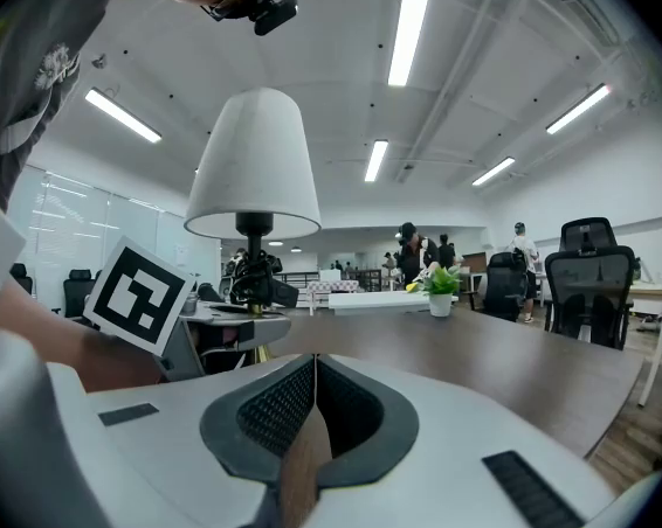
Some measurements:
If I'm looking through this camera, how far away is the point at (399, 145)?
About 3161 mm

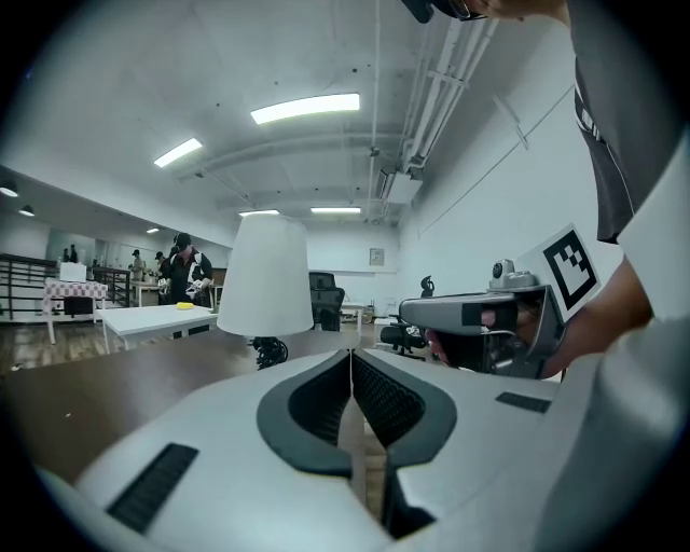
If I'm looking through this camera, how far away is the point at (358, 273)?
About 5026 mm

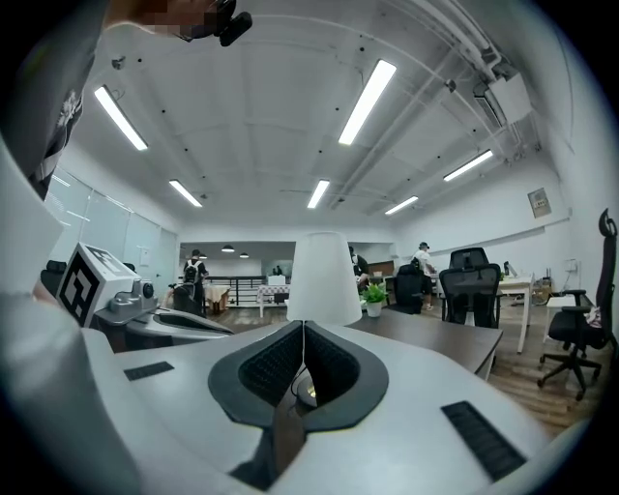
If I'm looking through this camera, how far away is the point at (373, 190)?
About 4112 mm

